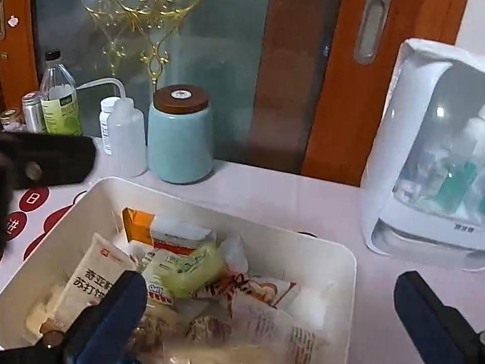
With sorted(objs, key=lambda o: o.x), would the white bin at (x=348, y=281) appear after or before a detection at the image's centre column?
after
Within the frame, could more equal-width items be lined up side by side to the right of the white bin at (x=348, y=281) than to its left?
no
